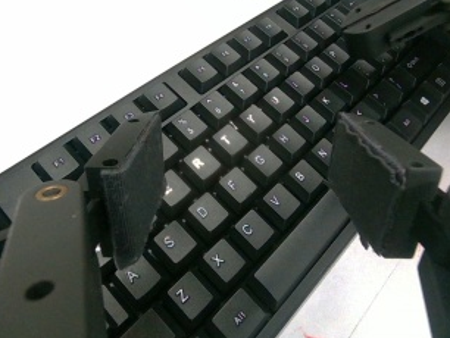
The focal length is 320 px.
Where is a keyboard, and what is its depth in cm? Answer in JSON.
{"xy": [253, 229], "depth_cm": 13.8}
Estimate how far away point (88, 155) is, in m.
0.14
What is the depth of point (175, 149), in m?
0.15
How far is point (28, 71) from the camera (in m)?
0.18
